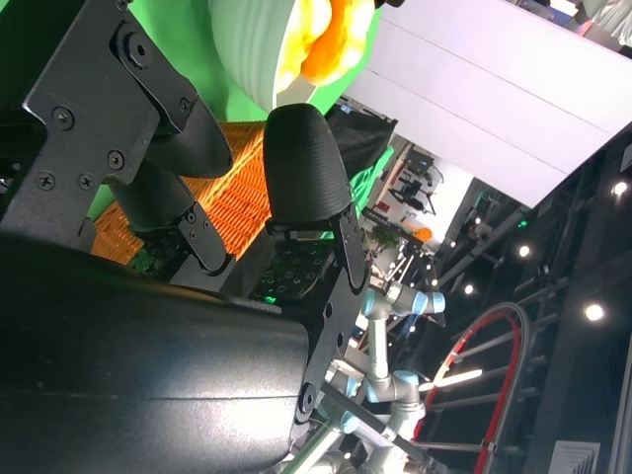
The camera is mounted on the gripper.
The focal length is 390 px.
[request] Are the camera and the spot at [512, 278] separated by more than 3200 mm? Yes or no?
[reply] Yes
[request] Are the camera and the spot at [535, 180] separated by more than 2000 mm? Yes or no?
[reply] Yes
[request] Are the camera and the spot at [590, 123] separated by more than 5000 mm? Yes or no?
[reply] No
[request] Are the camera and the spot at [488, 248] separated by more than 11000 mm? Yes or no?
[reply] No
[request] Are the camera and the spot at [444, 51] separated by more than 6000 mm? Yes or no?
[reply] No
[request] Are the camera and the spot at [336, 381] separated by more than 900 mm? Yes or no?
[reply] Yes
